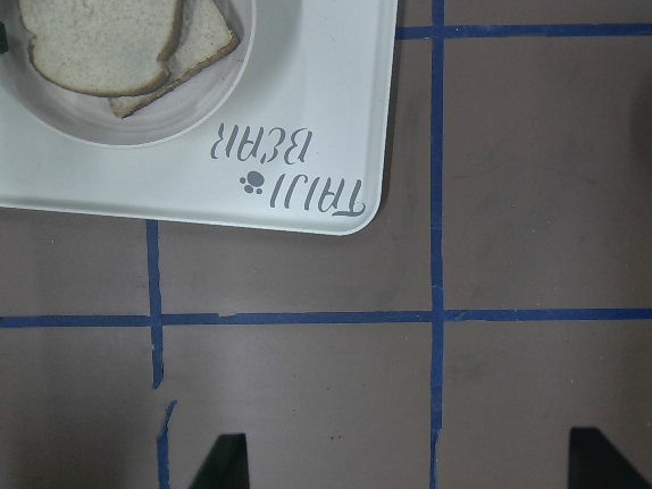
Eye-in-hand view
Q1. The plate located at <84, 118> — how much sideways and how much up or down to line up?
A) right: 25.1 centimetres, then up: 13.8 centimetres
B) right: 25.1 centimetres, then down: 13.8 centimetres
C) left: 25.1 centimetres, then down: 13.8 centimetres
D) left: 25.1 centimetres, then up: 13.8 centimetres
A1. D

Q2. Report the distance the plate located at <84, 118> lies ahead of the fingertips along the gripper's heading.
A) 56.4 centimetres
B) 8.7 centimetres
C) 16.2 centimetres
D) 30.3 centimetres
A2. D

